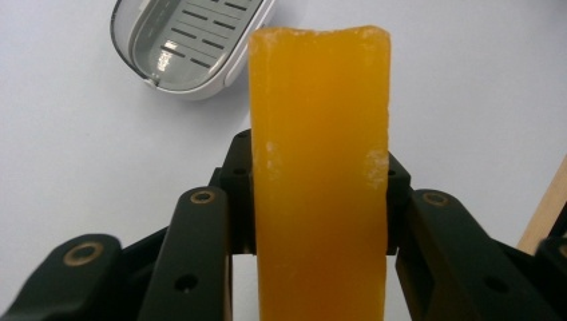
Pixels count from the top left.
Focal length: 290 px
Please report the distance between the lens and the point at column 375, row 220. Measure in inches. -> It's about 3.0 in away.
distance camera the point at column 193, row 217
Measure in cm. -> Depth: 6.8 cm.
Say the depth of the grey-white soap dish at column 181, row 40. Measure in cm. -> It's 21.8 cm away.
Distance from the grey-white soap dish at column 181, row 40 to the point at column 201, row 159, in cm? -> I'd say 9.3 cm.
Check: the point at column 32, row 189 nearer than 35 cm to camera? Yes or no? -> yes
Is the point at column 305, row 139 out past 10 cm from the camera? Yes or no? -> no
